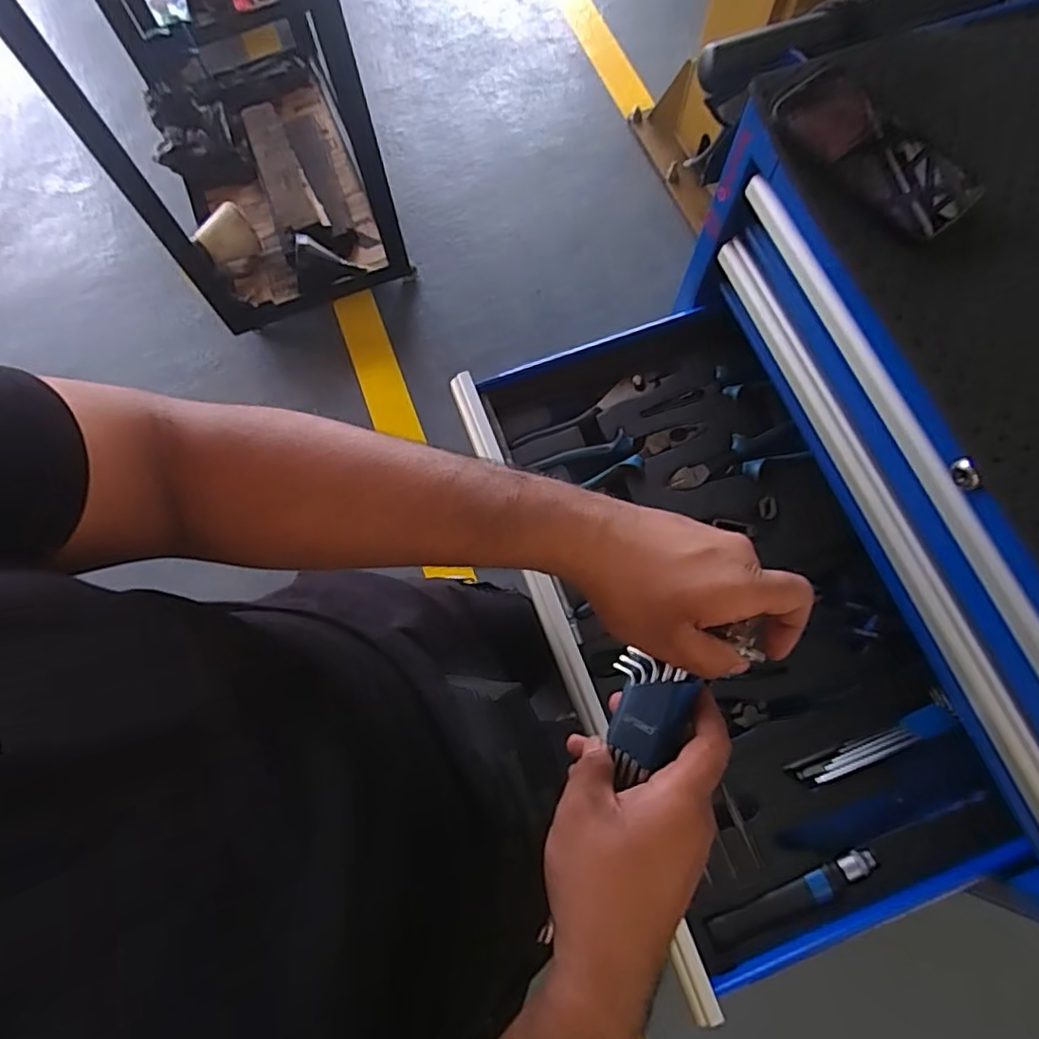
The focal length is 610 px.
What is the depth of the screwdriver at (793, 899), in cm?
52.6
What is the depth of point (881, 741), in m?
0.550
